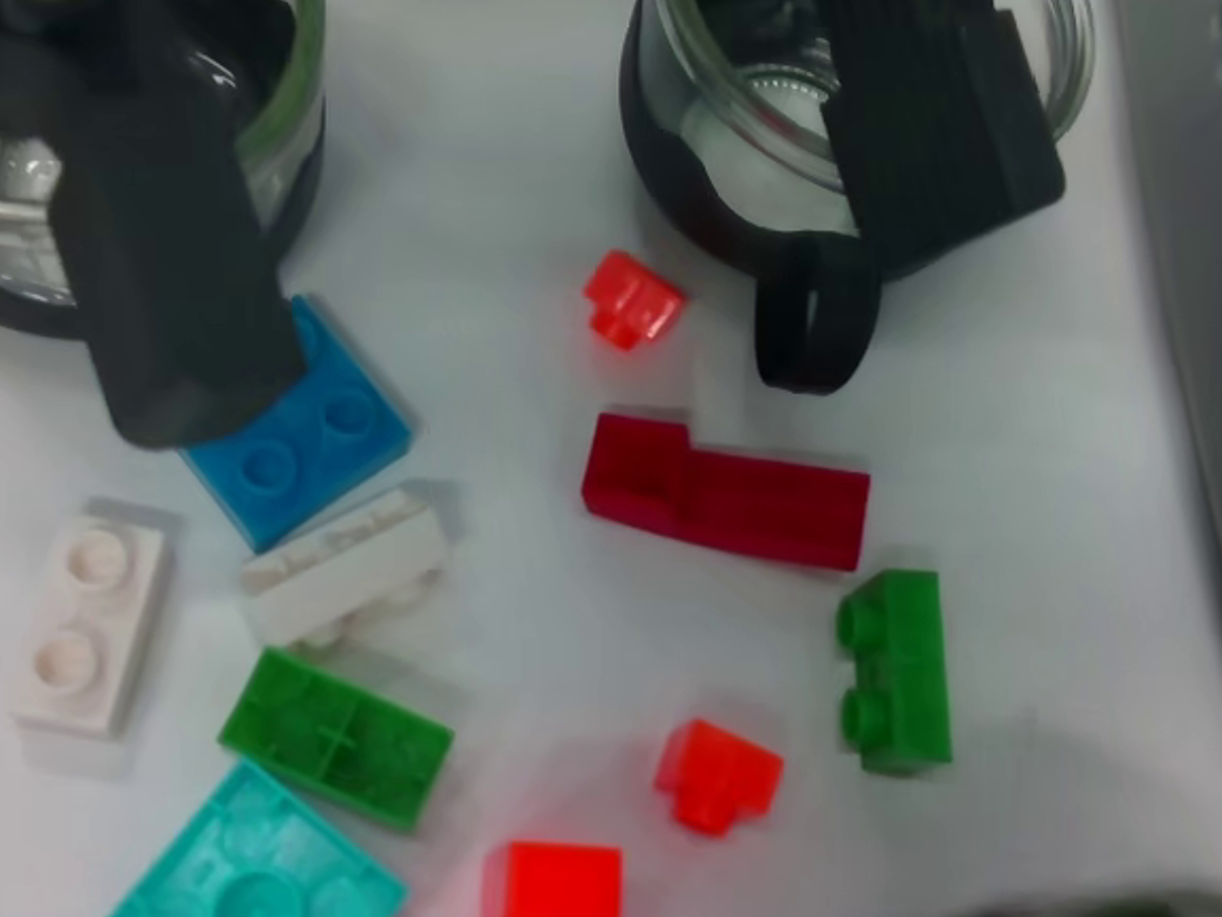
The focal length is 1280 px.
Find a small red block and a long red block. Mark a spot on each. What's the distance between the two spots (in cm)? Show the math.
Small red block: pixel (721, 782), depth ≈ 20.0 cm
Long red block: pixel (767, 509), depth ≈ 22.0 cm
Difference in the image plane ≈ 4.3 cm
Depth difference = 22.0 - 20.0 = 2.0 cm
Straight-line distance = √(difference in the image plane² + depth difference²) = √(4.3² + 2.0²) = 4.7 cm
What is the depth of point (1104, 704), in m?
0.23
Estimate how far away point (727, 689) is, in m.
0.22
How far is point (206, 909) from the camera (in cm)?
18.3
